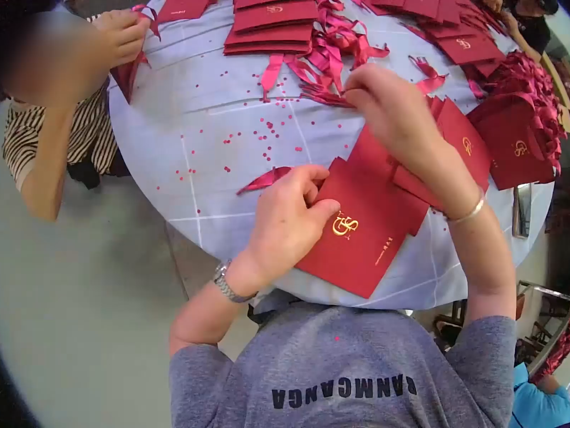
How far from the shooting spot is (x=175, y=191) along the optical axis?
289 millimetres

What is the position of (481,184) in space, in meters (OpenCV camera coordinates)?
(0.303, -0.053, 0.235)

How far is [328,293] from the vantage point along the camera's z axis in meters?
0.276

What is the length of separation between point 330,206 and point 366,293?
136 millimetres

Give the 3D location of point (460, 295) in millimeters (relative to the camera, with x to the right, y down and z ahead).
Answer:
(305, 142, 270)

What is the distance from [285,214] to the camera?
0.202m

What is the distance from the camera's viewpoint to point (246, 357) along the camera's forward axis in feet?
0.755

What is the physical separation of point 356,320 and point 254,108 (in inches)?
13.15

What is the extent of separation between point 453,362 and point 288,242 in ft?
0.793

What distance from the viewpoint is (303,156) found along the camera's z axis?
0.283 m

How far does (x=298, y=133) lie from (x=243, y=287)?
20.7 centimetres

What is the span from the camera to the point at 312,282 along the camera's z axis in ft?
0.900

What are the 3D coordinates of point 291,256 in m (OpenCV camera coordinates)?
(0.006, 0.041, 0.208)

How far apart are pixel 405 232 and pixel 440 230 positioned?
0.223 ft

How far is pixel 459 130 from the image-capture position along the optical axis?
0.234 m

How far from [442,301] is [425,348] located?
0.128 meters

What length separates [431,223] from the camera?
0.885ft

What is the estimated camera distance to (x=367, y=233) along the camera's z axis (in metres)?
0.265
